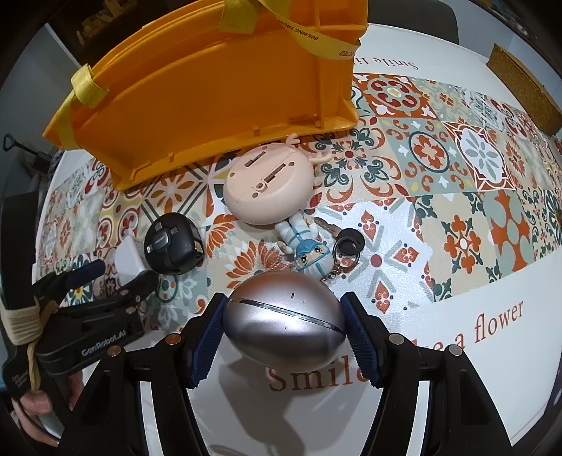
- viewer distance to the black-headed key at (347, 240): 159 mm
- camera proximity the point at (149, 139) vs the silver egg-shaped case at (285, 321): The silver egg-shaped case at (285, 321)
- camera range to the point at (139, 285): 141 mm
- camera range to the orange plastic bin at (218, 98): 138 mm
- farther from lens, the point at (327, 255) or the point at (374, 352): The point at (327, 255)
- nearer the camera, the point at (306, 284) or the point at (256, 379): The point at (306, 284)
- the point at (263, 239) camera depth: 173 mm
